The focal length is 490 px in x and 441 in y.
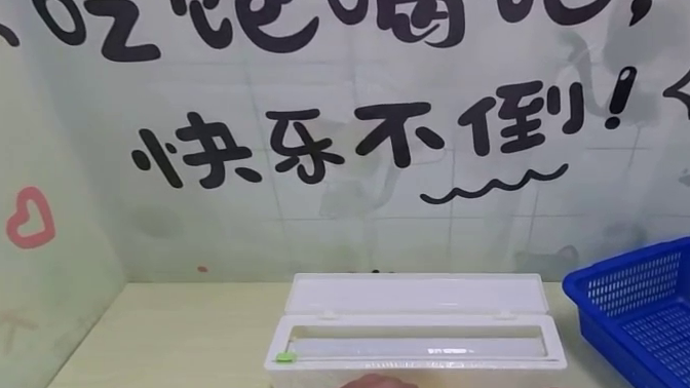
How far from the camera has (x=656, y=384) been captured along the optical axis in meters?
0.54

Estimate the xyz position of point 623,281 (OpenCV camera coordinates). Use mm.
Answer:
(386, 134, 622)

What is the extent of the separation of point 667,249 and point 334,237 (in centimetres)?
47.8

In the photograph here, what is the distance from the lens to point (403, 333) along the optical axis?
0.59 meters

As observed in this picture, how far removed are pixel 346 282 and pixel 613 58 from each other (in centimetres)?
44.9

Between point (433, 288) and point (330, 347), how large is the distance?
15.5cm

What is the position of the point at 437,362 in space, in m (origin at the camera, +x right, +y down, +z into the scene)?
(0.105, 0.213, 0.538)

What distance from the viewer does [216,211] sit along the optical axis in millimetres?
728

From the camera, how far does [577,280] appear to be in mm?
580

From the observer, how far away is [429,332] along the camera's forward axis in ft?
1.91

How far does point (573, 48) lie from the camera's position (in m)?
0.54

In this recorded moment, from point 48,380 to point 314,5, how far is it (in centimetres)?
58.8

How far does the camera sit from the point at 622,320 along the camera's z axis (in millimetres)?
635

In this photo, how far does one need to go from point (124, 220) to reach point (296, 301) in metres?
0.29

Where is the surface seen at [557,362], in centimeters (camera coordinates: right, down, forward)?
(24.0, 21.3, 51.5)

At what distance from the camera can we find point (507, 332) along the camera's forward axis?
1.856 ft

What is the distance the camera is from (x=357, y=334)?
0.60m
